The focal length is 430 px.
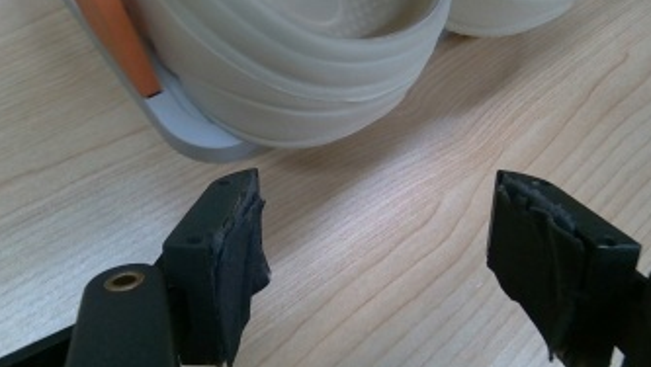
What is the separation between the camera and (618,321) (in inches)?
2.84

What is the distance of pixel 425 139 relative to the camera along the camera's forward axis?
180mm

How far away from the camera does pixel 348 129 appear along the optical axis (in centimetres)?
13.7

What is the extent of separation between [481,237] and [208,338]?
12.6 cm

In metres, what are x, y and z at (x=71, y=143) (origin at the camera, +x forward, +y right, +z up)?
(0.146, -0.087, 0.014)

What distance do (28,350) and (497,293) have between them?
0.489ft

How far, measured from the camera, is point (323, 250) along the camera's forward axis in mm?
152

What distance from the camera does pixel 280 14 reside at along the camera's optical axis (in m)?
0.106

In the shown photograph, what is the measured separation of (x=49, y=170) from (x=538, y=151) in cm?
19.5

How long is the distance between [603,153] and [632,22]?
100 millimetres

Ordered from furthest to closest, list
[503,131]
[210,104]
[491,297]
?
1. [503,131]
2. [491,297]
3. [210,104]

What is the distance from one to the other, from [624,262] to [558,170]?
13.5 cm

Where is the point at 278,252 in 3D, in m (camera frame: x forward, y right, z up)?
(0.148, -0.016, -0.024)

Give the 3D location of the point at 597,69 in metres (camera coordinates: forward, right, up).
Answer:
(0.220, 0.143, 0.060)

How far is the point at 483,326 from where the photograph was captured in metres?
0.155

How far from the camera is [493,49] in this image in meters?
0.208

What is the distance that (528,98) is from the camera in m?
0.202

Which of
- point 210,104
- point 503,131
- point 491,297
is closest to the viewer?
point 210,104

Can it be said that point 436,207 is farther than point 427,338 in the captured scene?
Yes

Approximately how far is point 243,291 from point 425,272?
9.0 cm

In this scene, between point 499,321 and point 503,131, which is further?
point 503,131

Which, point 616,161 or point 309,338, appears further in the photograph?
point 616,161

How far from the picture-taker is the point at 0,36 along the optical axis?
0.155 metres
